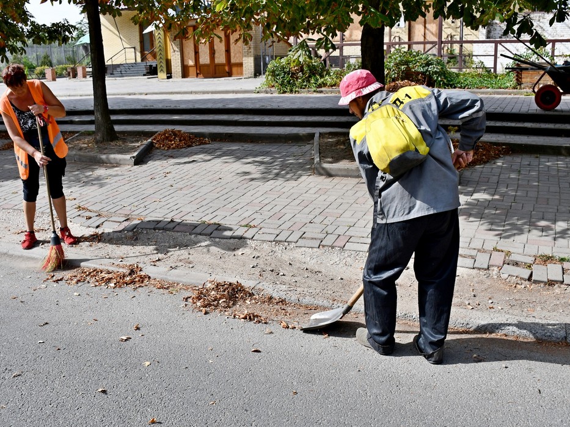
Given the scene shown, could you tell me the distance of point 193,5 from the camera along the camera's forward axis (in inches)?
312

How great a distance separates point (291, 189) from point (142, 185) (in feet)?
7.30

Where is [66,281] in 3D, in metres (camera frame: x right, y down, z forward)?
(-1.96, 0.61, 5.24)

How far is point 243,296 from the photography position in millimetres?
4833

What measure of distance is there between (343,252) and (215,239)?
139cm

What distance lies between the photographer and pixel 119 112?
14.9 metres

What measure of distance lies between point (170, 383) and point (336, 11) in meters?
4.47

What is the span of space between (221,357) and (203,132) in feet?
27.2

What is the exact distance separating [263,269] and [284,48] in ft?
87.8

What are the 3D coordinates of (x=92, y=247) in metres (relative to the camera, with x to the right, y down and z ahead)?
(-2.01, 0.36, 6.10)

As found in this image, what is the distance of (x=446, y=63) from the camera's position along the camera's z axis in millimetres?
19714

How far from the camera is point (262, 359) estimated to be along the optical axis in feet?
12.6

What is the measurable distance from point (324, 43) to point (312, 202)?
86.8 inches

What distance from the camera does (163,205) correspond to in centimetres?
739

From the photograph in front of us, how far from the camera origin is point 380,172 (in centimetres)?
353

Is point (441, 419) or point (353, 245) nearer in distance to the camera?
point (441, 419)

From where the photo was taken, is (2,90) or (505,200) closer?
(505,200)

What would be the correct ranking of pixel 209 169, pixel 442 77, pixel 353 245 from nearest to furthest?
pixel 353 245, pixel 209 169, pixel 442 77

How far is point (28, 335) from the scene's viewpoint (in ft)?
13.8

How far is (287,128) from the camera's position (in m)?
12.0

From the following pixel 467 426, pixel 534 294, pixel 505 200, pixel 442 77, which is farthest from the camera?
pixel 442 77

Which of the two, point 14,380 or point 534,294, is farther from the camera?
point 534,294

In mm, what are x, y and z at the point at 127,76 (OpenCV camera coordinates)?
(-9200, -8035, 34114)
